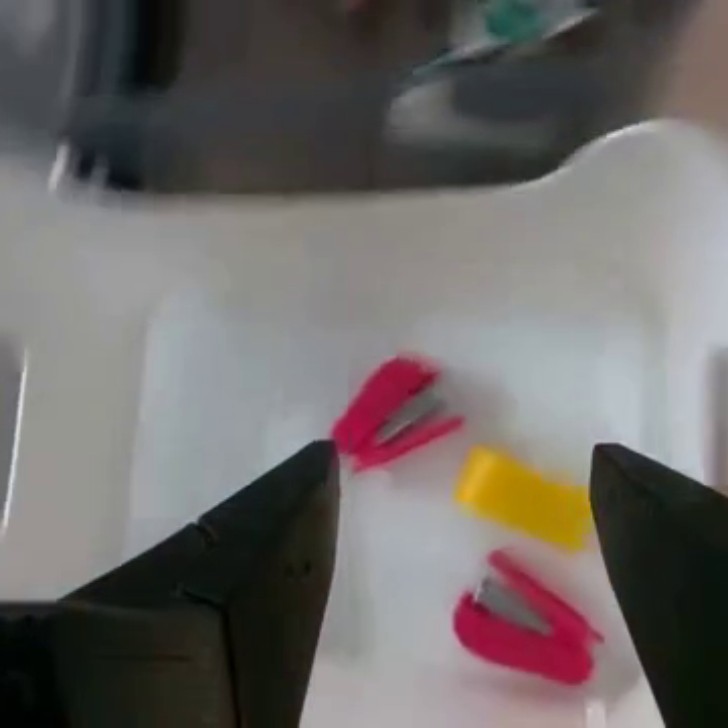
Measured sideways from the fingers, the position of the white bin at x=199, y=316 is 8.5 cm to the left.
From the lens, the white bin at x=199, y=316 is about 22.3 cm away.
